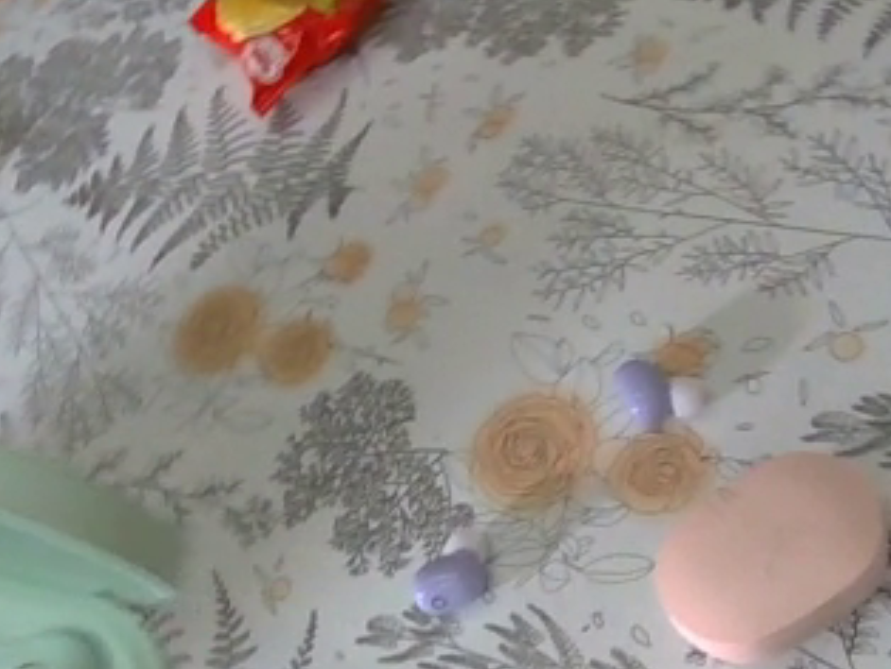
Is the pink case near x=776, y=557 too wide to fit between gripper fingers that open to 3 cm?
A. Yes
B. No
A
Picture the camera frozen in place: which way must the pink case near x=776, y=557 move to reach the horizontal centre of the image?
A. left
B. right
A
